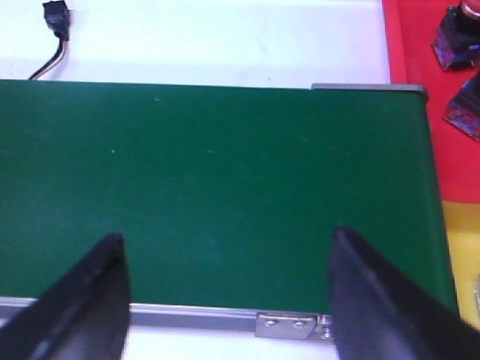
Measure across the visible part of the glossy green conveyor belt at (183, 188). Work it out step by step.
True span ≈ 14.4 cm
Edges: (180, 304), (186, 86)
Apparent span = √((186 − 180)² + (304 − 86)²) = 218 px
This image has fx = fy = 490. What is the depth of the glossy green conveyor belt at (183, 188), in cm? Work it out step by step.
Depth = focal length × true span / apparent span = 490 × 14.4 / 218 = 32.4 cm
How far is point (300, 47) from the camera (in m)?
0.44
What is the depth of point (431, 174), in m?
0.30
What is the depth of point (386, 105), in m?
0.33
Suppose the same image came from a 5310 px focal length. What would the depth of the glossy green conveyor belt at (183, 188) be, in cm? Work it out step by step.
Depth = focal length × true span / apparent span = 5310 × 14.4 / 218 = 350.8 cm
